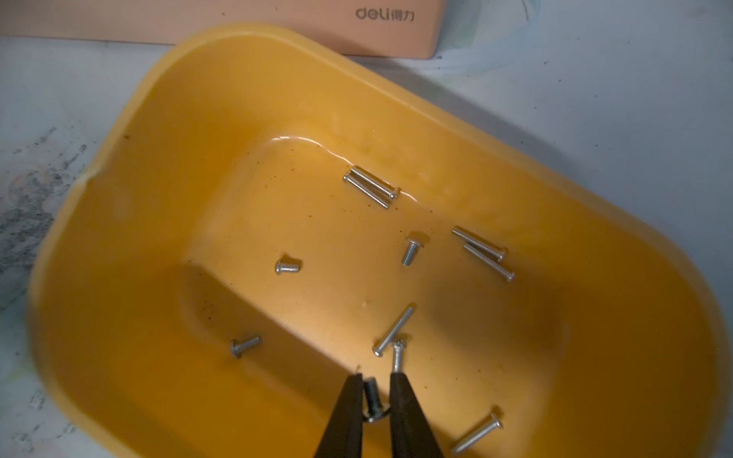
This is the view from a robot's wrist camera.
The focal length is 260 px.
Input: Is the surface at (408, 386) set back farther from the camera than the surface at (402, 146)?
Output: nope
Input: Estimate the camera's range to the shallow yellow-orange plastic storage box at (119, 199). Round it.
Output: about 11 centimeters
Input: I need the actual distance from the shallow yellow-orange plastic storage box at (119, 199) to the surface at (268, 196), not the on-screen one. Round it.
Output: about 7 centimeters
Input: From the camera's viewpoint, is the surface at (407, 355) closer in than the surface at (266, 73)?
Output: nope
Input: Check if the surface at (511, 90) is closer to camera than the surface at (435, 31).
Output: nope
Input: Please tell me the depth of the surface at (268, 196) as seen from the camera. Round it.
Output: about 17 centimeters
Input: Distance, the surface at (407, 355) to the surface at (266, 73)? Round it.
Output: about 16 centimeters
